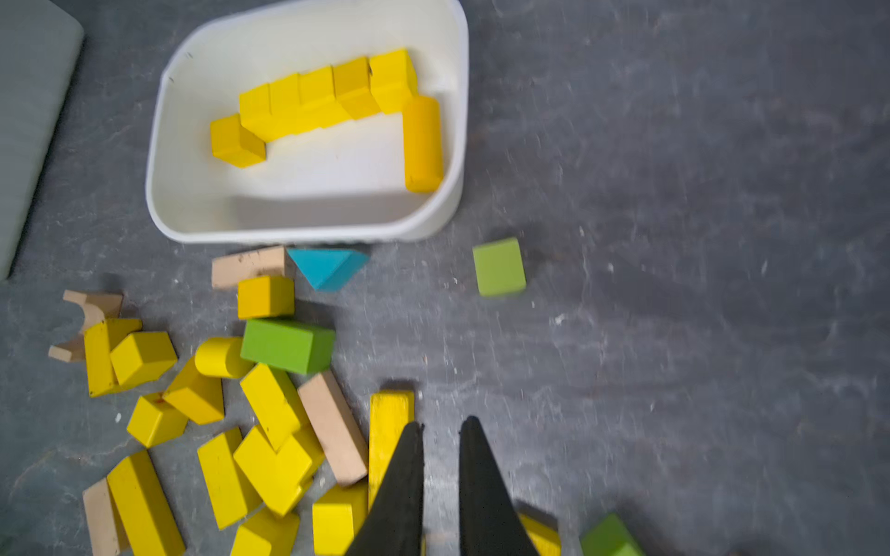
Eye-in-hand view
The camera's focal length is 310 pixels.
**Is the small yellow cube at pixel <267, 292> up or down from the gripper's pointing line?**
It's down.

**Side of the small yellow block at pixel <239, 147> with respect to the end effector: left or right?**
Easy: left.

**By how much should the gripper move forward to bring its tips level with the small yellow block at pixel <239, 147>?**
Around 21.8 centimeters to go.

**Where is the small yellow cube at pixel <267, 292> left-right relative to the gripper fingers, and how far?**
About 13.5 centimeters to the left, I think.

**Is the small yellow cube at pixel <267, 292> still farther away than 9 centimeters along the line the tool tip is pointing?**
yep

